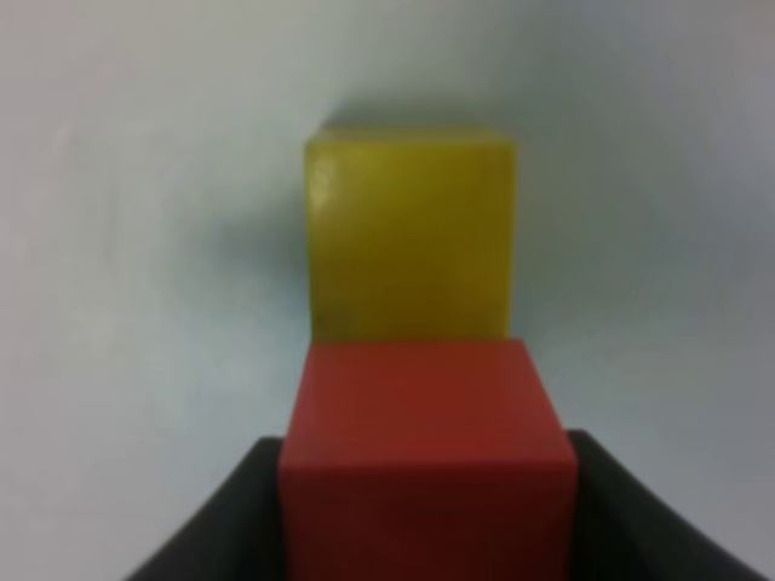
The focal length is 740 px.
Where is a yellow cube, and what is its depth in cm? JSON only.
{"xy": [411, 236], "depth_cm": 14.4}
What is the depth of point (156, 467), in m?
0.105
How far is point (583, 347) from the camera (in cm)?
18.9
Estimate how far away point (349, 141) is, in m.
0.143
